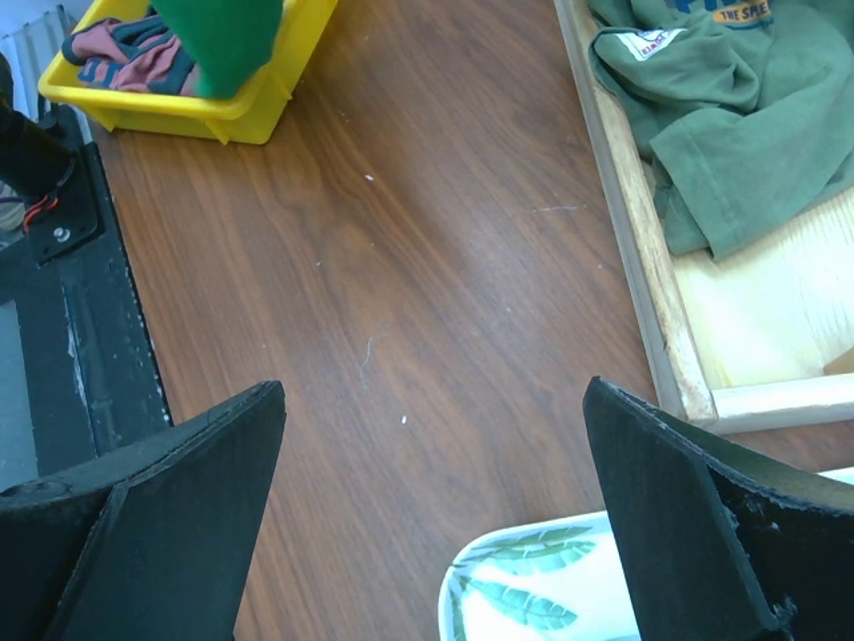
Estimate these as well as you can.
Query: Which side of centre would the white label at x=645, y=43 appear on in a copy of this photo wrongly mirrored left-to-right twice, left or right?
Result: Right.
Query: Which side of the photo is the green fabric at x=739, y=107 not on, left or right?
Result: Left.
